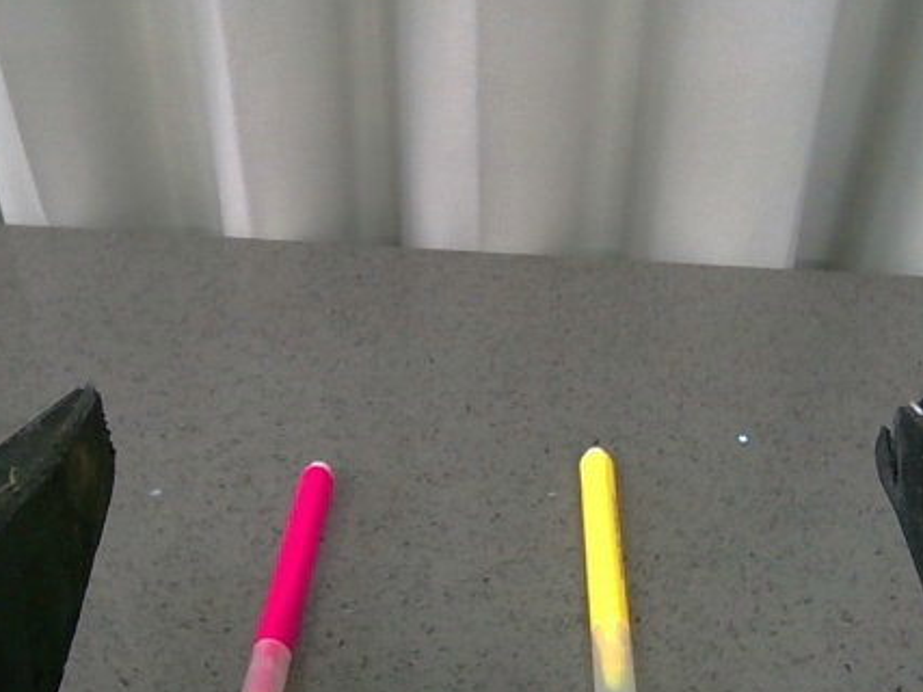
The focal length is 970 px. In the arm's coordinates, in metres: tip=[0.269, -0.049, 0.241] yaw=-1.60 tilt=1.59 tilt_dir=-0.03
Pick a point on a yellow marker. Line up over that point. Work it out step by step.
Yellow marker: pixel (612, 658)
Where the gripper would land: below the image
Gap right in the image ≈ 0.064 m
Gap up in the image ≈ 0.187 m
Image right, in the arm's axes = (cos(yaw), sin(yaw)) = (cos(-1.60), sin(-1.60)) = (-0.029, -1.000)
Image up, in the arm's axes = (-sin(yaw), cos(yaw)) = (1.000, -0.029)
Move = gap right × image right + gap up × image up = 0.064 × (-0.029, -1.000) + 0.187 × (1.000, -0.029) = (0.185, -0.069) m
Goal = tip + move = (0.269, -0.049) + (0.185, -0.069) = (0.454, -0.118) m
Distance to move = √(0.185² + (-0.069)²) = 0.197 m
Lined up before moving (within 0.02 m)? 0.197 ≥ 0.02, so no
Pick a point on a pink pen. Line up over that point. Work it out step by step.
Pink pen: pixel (282, 615)
Where the gripper would land: below the image
Gap right in the image ≈ -0.076 m
Gap up in the image ≈ 0.204 m
Image right, in the arm's axes = (cos(yaw), sin(yaw)) = (cos(-1.60), sin(-1.60)) = (-0.029, -1.000)
Image up, in the arm's axes = (-sin(yaw), cos(yaw)) = (1.000, -0.029)
Move = gap right × image right + gap up × image up = -0.076 × (-0.029, -1.000) + 0.204 × (1.000, -0.029) = (0.206, 0.070) m
Goal = tip + move = (0.269, -0.049) + (0.206, 0.070) = (0.475, 0.021) m
Distance to move = √(0.206² + 0.070²) = 0.218 m
Lined up before moving (within 0.02 m)? 0.218 ≥ 0.02, so no
